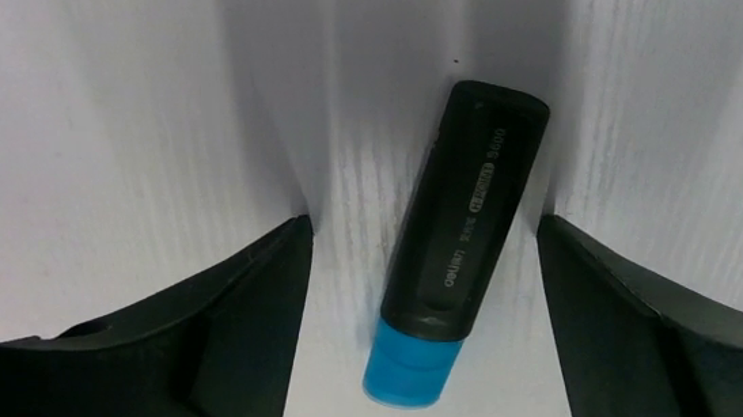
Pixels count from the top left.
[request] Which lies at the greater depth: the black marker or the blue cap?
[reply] blue cap
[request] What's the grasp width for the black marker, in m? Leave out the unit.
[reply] 0.027
